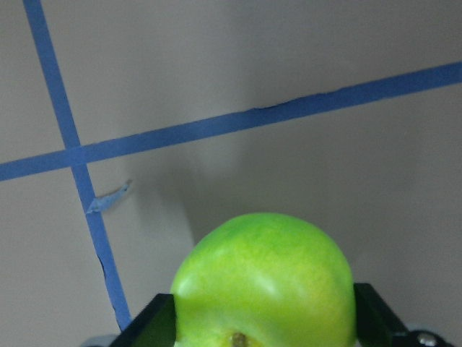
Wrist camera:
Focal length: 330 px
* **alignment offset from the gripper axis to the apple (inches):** 0.0 right / 0.7 up
